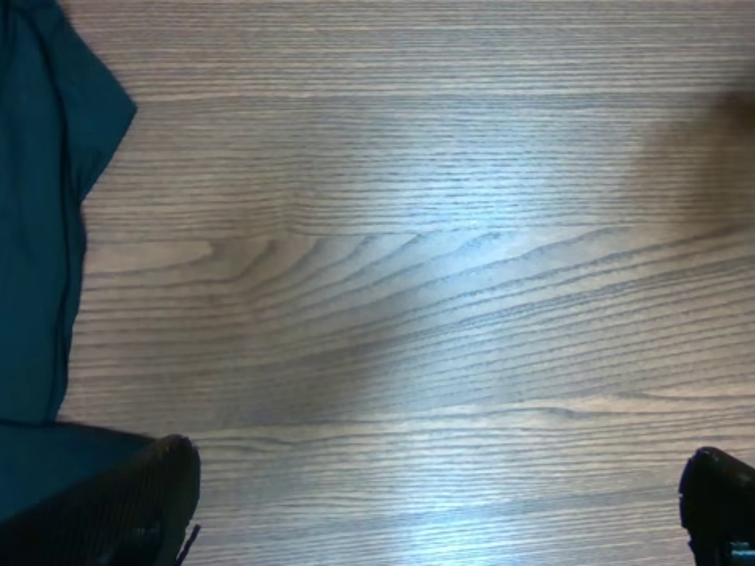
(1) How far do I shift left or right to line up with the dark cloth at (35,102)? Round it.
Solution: Left 23 centimetres.
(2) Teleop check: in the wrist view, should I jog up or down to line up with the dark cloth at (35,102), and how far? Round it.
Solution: Up 4 centimetres.
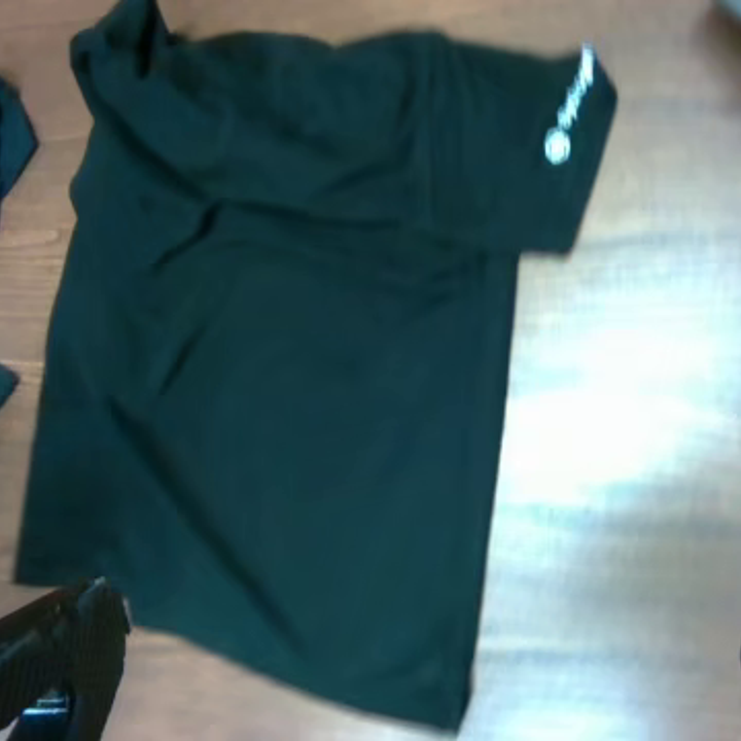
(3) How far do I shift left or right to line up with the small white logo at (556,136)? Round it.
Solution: Right 8 centimetres.
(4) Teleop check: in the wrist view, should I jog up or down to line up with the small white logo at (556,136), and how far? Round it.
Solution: Up 2 centimetres.
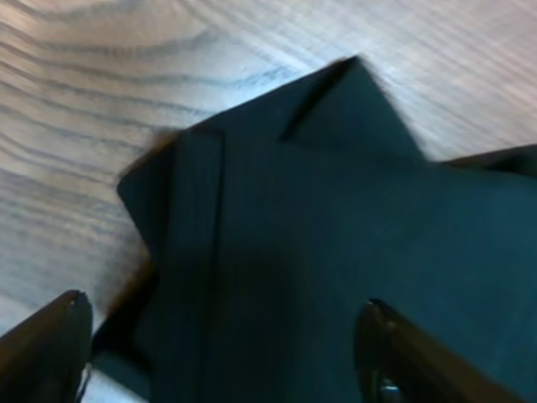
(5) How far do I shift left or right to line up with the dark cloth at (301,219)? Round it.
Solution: Right 3 centimetres.
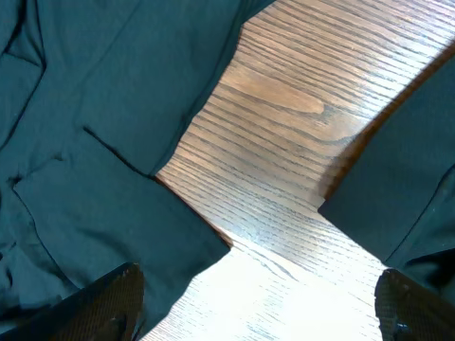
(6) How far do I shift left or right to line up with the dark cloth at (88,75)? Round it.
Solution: Left 13 centimetres.
